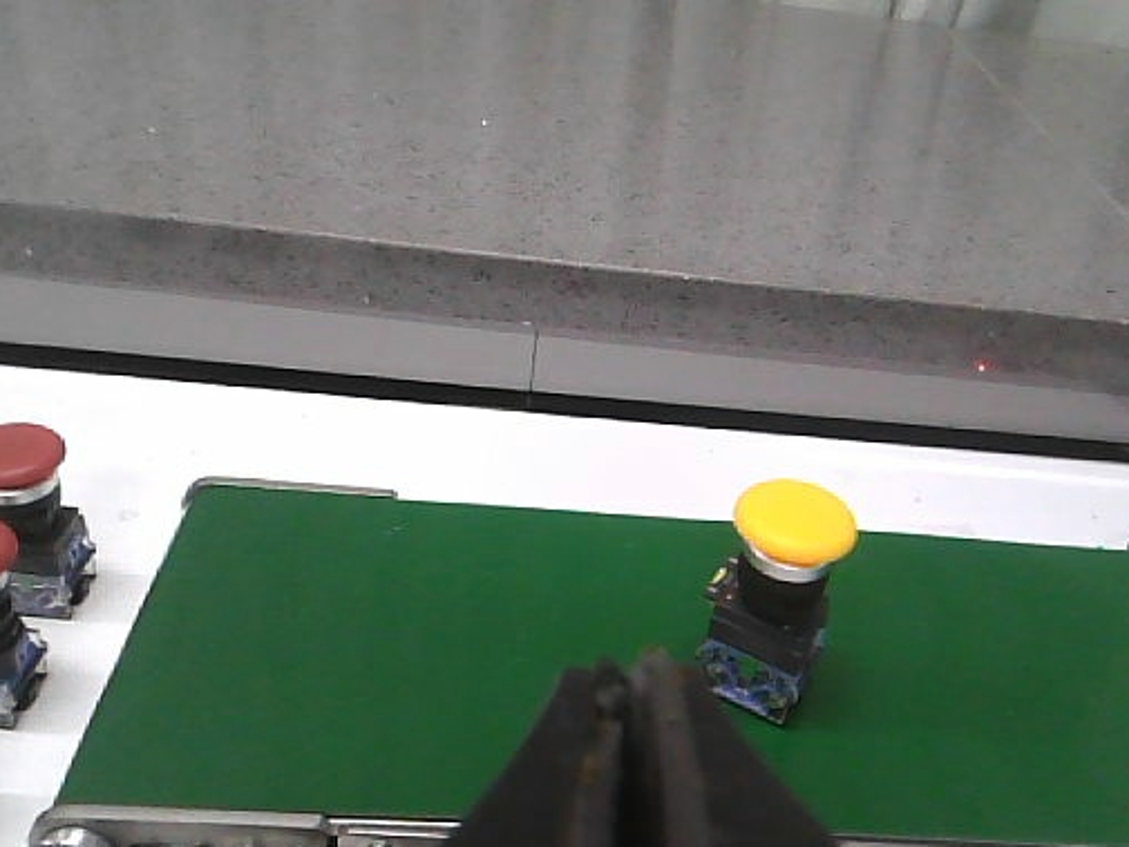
> For a two-finger grasp, how wide is the yellow button at pixel <794, 524>? Use centimetres.
4
> farther from camera: the red button at pixel <5, 457> or the yellow button at pixel <794, 524>?
red button
